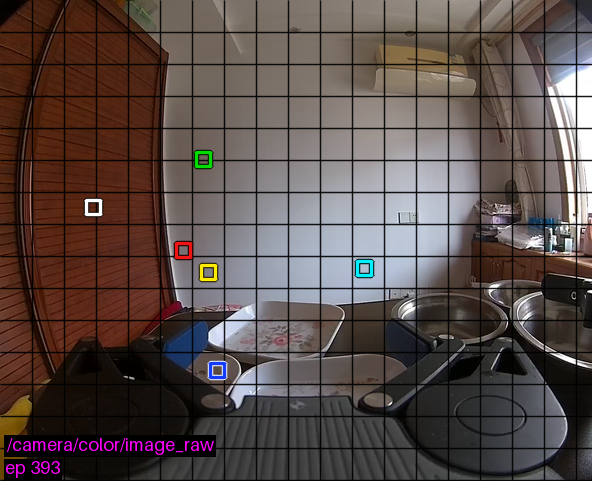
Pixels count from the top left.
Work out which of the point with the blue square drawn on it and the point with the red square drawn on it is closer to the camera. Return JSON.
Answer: {"answer": "point with the blue square drawn on it"}
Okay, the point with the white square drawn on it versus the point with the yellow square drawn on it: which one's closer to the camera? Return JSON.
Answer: {"answer": "point with the white square drawn on it"}
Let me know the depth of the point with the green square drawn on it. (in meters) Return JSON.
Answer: {"answer_m": 1.96}
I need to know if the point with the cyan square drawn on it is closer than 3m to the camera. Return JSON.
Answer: {"answer": true}
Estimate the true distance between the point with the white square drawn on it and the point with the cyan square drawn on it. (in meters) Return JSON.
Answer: {"answer_m": 1.73}
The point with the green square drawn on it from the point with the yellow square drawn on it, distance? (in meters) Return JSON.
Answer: {"answer_m": 0.89}
